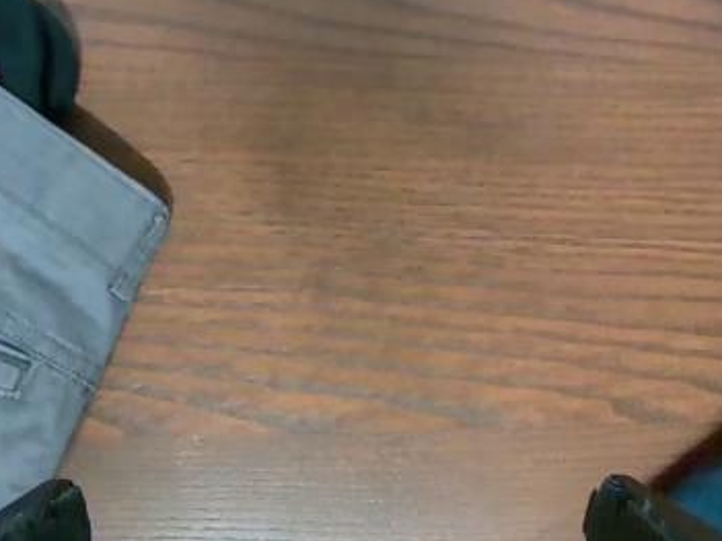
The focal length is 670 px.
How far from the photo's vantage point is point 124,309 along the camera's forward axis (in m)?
0.311

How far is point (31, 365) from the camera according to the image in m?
0.283

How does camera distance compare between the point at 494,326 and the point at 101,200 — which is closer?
the point at 101,200

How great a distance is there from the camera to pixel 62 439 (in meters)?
0.287

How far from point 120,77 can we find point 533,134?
0.711 ft

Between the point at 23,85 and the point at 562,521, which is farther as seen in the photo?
the point at 562,521

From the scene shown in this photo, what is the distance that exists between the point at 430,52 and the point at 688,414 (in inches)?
8.96

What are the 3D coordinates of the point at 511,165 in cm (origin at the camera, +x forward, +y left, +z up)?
(35.0, -7.8, 5.4)

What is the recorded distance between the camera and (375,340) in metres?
0.332

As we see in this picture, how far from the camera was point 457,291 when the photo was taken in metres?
0.339

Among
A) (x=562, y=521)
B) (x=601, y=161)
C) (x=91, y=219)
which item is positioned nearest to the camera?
(x=91, y=219)

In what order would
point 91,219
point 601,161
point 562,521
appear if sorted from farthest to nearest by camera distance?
point 601,161 → point 562,521 → point 91,219

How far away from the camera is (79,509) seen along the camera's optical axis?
9.2 centimetres

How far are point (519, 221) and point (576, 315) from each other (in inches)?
2.21

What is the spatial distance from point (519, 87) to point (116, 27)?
21.4 centimetres

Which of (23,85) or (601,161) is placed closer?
(23,85)

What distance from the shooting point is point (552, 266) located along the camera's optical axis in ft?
1.130

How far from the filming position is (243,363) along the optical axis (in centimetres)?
32.6

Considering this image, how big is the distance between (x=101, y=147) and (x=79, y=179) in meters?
0.041

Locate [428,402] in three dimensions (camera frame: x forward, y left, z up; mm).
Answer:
(330, -33, -65)

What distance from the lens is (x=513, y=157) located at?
0.351 meters

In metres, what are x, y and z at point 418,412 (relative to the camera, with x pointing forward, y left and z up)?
(0.329, -0.028, -0.070)

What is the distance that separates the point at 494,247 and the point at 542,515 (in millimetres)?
134
